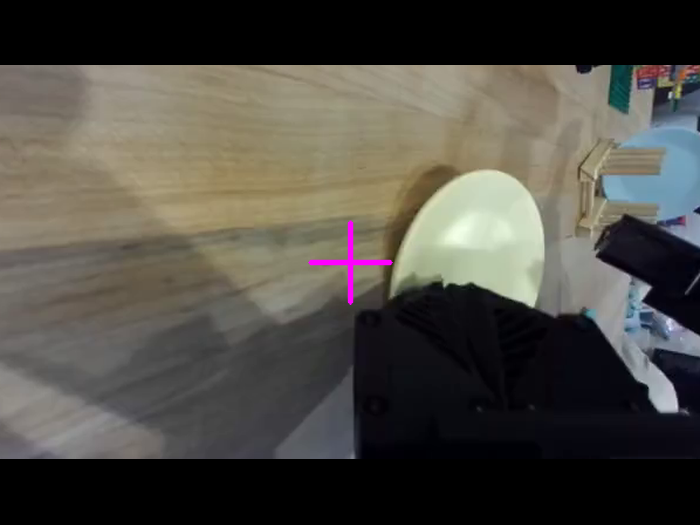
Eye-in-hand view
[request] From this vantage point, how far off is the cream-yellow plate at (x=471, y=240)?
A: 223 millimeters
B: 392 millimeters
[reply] A
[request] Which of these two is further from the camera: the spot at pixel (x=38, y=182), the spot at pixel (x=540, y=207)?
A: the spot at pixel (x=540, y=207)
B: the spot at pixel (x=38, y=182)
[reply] A
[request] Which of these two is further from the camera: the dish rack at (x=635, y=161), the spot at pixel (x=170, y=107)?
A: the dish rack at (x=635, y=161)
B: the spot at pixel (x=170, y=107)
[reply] A
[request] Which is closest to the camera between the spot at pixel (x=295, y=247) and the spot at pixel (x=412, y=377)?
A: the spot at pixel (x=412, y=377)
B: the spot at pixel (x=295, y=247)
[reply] A
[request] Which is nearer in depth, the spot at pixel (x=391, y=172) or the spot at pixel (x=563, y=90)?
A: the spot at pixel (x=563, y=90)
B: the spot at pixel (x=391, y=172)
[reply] B
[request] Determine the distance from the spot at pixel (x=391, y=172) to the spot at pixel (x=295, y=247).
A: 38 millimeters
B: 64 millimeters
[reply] B
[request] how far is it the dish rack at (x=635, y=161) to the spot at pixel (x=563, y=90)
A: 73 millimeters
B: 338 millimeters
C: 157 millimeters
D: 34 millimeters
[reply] C
